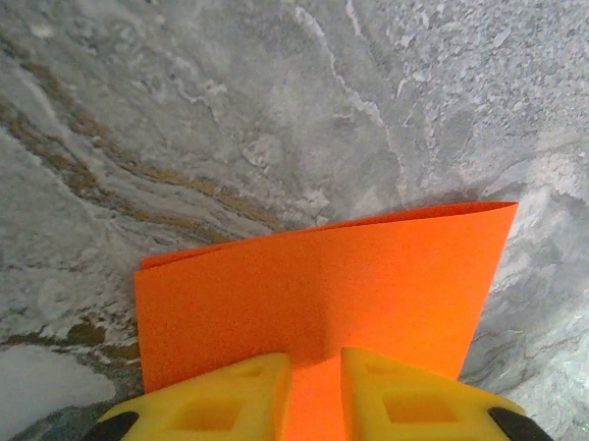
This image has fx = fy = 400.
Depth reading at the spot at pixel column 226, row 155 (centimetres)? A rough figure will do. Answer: About 7cm.
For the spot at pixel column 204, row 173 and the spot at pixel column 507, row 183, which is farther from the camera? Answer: That would be the spot at pixel column 507, row 183.
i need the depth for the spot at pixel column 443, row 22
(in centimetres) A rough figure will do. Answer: Somewhere near 8cm.
